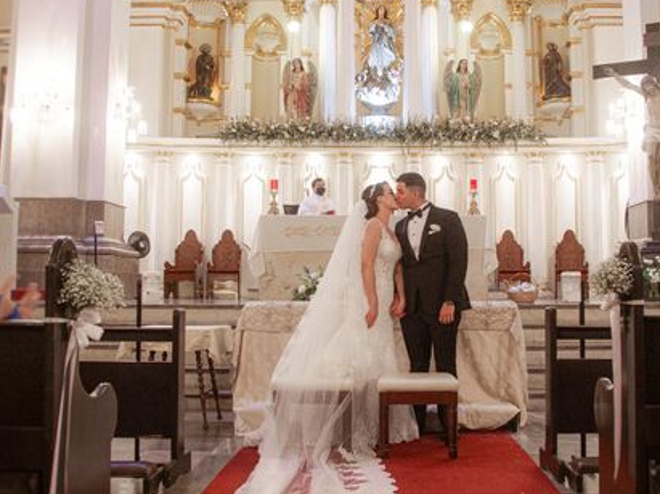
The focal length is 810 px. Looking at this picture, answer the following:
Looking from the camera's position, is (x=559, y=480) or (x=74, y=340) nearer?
(x=74, y=340)

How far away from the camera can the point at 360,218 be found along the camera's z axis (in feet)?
19.0

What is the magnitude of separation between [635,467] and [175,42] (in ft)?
50.2

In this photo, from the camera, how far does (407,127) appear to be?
1494 centimetres

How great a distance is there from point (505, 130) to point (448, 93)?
2.30 meters

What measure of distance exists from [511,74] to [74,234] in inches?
431

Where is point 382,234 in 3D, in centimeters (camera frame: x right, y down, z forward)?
(39, -9, 587)

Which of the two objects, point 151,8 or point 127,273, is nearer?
point 127,273

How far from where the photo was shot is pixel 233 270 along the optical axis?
14267mm

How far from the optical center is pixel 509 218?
48.8 ft

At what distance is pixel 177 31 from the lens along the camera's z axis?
56.0 feet

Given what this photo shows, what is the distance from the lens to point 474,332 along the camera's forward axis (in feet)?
21.6

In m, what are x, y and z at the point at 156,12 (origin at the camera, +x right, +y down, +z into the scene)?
(-3.54, -4.82, 16.66)

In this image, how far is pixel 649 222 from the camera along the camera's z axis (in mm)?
9906

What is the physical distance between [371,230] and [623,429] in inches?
100

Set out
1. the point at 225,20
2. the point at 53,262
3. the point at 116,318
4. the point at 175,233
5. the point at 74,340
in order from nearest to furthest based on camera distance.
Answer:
the point at 74,340 → the point at 53,262 → the point at 116,318 → the point at 175,233 → the point at 225,20

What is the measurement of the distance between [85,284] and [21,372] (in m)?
1.13

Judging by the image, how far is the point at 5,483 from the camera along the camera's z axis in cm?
330

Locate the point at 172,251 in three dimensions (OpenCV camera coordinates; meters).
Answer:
(-2.87, 0.07, 15.07)

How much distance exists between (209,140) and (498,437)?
10220mm

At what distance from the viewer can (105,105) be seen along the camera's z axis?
1026 cm

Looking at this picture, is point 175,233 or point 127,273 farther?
point 175,233

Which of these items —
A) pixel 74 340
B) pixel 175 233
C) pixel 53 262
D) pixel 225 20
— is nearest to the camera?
pixel 74 340
